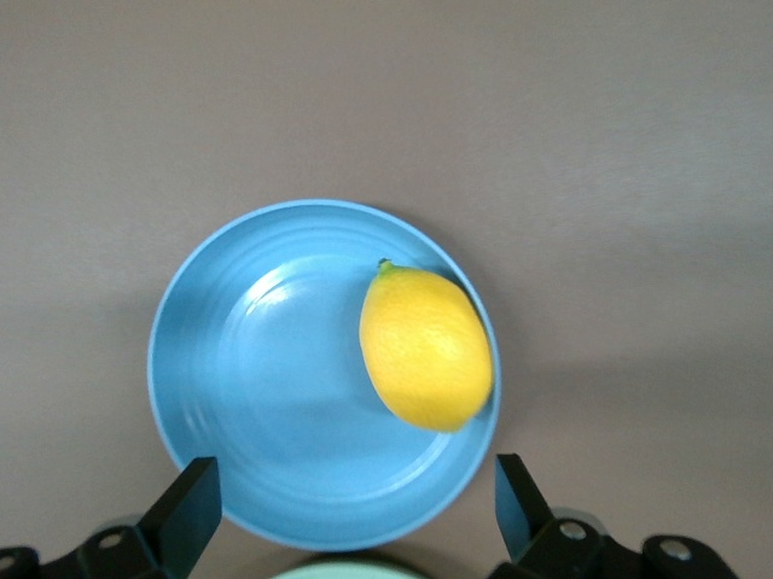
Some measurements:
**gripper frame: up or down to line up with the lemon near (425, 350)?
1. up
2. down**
1.

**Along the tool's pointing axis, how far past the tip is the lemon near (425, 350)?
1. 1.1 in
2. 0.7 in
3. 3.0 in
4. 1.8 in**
4.

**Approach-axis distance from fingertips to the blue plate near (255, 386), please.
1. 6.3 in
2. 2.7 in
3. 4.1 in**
3.

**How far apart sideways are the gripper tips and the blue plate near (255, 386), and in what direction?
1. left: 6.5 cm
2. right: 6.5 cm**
1.

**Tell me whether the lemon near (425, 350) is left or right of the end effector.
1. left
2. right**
2.

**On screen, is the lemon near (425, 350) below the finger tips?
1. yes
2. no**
2.

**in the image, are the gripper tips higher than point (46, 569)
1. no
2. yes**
2.

